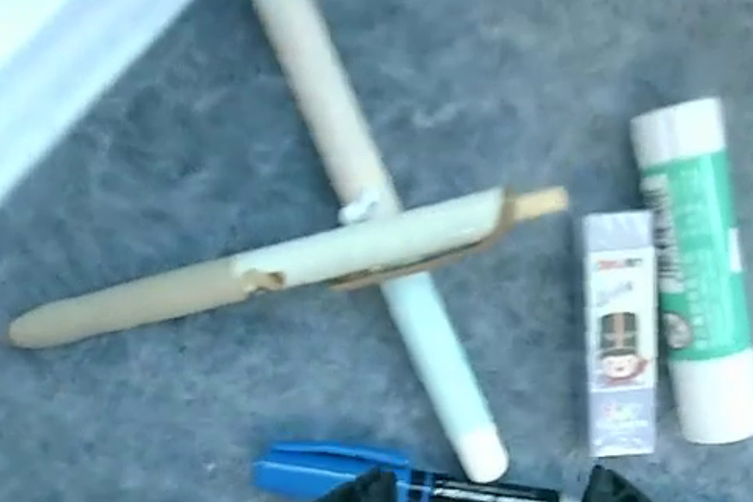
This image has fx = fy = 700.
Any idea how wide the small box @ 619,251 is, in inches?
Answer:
0.7 in
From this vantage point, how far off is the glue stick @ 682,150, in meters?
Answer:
0.161 m
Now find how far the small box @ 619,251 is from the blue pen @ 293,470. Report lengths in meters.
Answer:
0.097 m
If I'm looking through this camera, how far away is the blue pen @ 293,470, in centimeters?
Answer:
18.0 cm
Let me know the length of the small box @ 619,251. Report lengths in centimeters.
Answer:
5.9 cm
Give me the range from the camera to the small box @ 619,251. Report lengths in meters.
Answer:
0.166 m
